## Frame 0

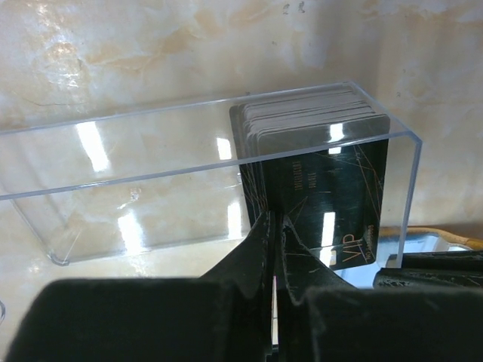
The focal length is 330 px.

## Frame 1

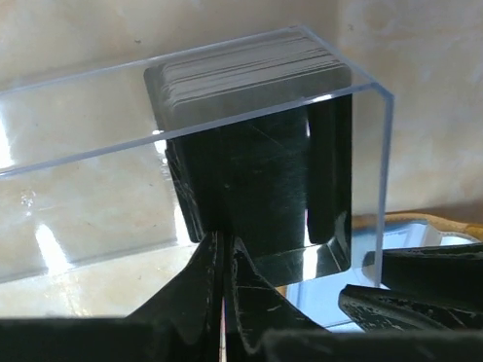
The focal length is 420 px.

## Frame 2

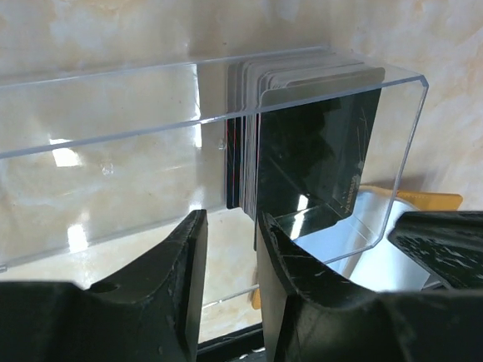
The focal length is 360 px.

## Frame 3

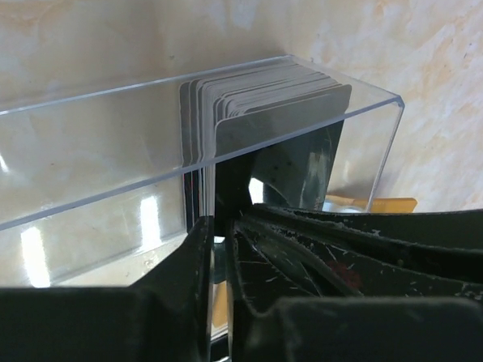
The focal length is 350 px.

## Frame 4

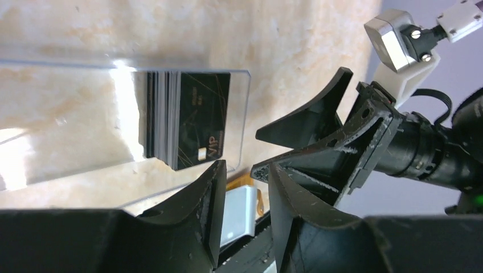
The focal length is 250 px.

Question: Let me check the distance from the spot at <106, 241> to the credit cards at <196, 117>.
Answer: That's roughly 18.3 centimetres.

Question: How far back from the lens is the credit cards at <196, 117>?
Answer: Looks like 21.1 centimetres.

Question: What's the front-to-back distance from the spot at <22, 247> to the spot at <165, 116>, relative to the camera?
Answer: 17.5 centimetres farther.

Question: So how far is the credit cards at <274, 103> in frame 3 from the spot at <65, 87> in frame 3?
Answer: About 7.8 centimetres apart.

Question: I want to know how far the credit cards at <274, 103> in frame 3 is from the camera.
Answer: Approximately 13.7 centimetres.

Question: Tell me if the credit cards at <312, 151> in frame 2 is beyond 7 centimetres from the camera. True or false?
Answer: True

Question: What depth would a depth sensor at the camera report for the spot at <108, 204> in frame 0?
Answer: It's about 19.4 centimetres away.

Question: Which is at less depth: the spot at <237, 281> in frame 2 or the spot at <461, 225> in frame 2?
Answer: The spot at <461, 225> in frame 2 is in front.

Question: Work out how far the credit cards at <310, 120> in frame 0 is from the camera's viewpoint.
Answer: It's 13.1 centimetres away.

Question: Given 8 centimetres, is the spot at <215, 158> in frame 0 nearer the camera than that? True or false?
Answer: False

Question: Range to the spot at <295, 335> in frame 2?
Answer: The camera is 6.1 centimetres from the spot at <295, 335> in frame 2.

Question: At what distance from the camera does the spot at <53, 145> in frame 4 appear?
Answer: Close to 17.6 centimetres.

